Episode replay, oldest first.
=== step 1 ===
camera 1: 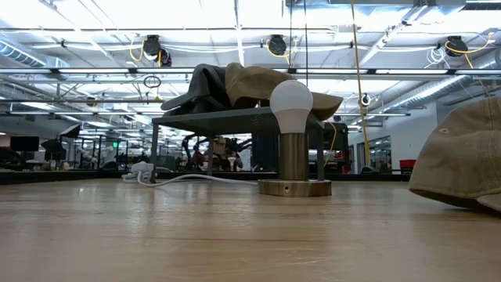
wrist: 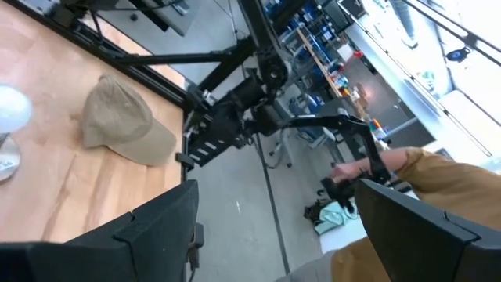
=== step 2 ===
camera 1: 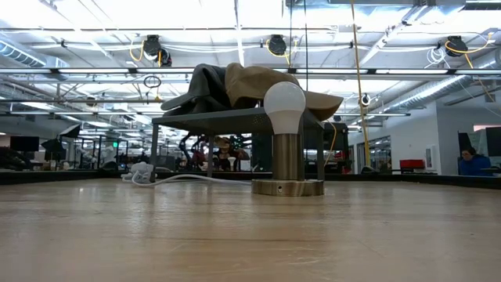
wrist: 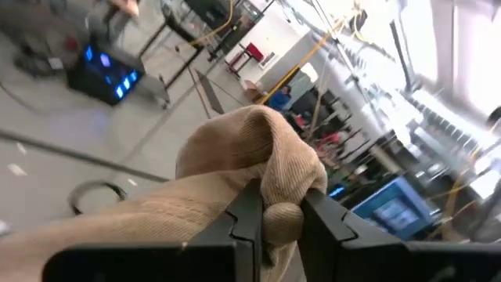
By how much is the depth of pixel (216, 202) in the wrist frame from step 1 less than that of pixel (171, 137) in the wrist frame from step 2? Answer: 2.0 ft
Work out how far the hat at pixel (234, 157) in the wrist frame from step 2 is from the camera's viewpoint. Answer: ~0.5 ft
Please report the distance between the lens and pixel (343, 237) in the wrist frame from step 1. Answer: ~7.7 ft
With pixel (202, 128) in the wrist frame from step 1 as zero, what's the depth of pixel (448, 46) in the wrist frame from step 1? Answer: ~12.6 ft
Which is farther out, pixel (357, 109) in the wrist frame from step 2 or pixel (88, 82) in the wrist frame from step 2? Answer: pixel (357, 109) in the wrist frame from step 2
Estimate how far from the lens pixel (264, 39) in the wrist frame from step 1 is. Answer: ~1.6 ft
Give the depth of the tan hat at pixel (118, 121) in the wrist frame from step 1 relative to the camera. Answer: ~1.7 ft
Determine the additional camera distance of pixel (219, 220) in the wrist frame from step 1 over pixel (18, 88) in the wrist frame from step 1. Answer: ~5.2 ft
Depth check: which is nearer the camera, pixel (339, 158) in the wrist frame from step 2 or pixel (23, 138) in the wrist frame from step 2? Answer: pixel (23, 138) in the wrist frame from step 2
